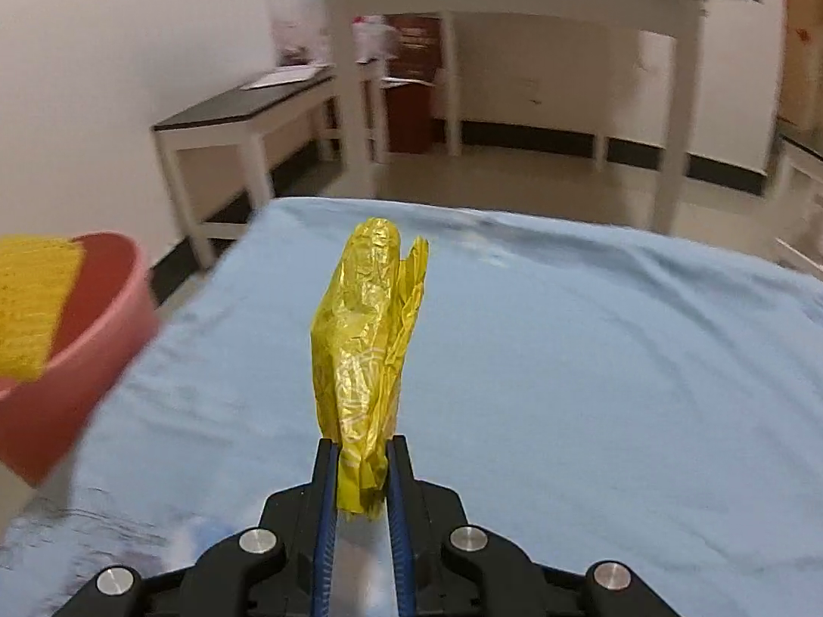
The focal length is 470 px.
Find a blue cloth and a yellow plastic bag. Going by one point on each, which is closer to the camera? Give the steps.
Blue cloth: at (670, 407), depth ≈ 20.8 cm
Yellow plastic bag: at (364, 322), depth ≈ 13.1 cm
Depths: 13.1 < 20.8
Answer: yellow plastic bag
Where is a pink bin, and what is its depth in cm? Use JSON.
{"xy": [27, 424], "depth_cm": 23.7}
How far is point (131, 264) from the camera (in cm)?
35.1
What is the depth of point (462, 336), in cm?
27.2
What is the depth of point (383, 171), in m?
1.702
